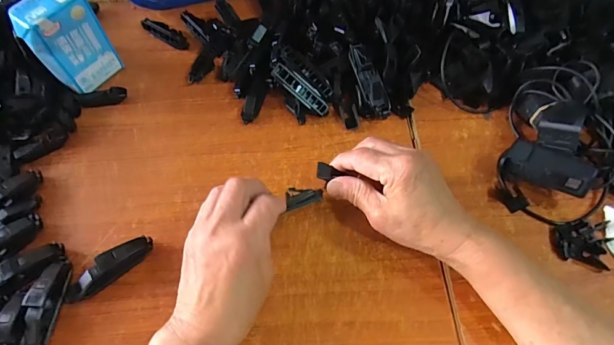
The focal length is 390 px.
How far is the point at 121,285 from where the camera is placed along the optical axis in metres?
0.347

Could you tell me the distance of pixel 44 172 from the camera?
0.412m

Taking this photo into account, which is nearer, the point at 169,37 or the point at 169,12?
the point at 169,37

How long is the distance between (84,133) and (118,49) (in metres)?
0.137

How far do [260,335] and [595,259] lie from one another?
31.0 cm

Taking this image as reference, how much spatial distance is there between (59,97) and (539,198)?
0.533 meters

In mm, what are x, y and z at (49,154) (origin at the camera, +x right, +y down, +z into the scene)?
(-282, -20, 424)

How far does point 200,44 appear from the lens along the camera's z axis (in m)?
0.508

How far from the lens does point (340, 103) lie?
1.483 feet

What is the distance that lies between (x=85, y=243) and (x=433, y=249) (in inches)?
12.59

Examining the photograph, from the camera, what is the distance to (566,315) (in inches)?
11.16

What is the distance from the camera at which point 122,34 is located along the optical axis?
528 mm

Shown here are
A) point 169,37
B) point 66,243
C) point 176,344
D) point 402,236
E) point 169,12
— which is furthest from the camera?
point 169,12

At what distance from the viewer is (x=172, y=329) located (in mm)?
291

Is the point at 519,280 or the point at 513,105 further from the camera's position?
the point at 513,105

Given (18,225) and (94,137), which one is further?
(94,137)

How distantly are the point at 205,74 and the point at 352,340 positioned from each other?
345mm

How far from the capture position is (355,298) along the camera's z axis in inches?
13.35

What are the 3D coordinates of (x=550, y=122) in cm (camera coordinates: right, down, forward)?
(23.7, -4.8, 37.7)

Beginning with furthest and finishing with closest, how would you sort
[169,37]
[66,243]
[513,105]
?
1. [169,37]
2. [513,105]
3. [66,243]

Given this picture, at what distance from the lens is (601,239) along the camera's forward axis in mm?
363

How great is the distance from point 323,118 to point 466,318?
248 millimetres

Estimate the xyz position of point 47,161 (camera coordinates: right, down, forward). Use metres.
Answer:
(-0.281, -0.012, 0.419)
